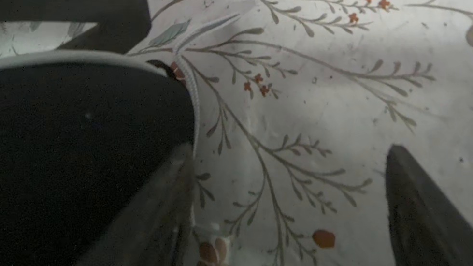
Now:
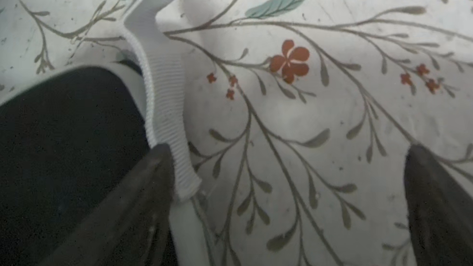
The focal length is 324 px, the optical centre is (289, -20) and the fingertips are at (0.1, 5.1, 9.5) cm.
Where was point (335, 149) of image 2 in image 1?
[198, 146]
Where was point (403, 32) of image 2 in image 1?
[248, 49]
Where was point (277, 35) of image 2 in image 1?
[168, 59]
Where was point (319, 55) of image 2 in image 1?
[193, 72]
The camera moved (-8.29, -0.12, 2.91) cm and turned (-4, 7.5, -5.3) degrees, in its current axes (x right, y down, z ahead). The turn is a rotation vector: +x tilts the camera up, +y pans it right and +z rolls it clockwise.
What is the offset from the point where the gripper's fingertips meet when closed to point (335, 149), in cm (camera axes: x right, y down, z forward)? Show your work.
Same point in image 1: (198, 146)
Lens distortion: small
Corrected for the turn = (198, 146) rotated by (4, -7.5, 5.3) degrees = (140, 115)
Disparity in x = 140 - 335 = -195 px
Pixels from centre = 140 - 289 = -149 px
Depth = (focal length · move right - pixels from centre · move ahead) / disparity = (324 · (-8.29) - (-149) · 2.91) / (-195) = (-2685.96 - (-433.59)) / (-195) = -2252.37 / (-195) = 11.6 cm
Right of the camera ≈ 1.6 cm
Down from the camera ≈ 5.6 cm
Offset = (right, down, depth) - fingertips = (1.6, 5.6, 11.6) - (0.1, 5.1, 9.5) = (1.5, 0.5, 2.1) cm
Between the fingers? no
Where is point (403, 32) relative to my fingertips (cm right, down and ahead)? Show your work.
Same point in image 1: (248, 49)
Lens distortion: small
Corrected for the turn = (248, 49) rotated by (4, -7.5, 5.3) degrees = (199, 21)
Disparity in x = 199 - 403 = -204 px
Pixels from centre = 199 - 289 = -90 px
Depth = (focal length · move right - pixels from centre · move ahead) / disparity = (324 · (-8.29) - (-90) · 2.91) / (-204) = (-2685.96 - (-261.9)) / (-204) = -2424.06 / (-204) = 11.9 cm
Right of the camera = (x - centre x) · depth / focal length = (403 - 289) · 11.9 / 324 = 4.2 cm
Down from the camera = (y - centre y) · depth / focal length = (32 - (-20)) · 11.9 / 324 = 1.9 cm
Offset = (right, down, depth) - fingertips = (4.2, 1.9, 11.9) - (0.1, 5.1, 9.5) = (4.1, -3.2, 2.4) cm
Between the fingers? no
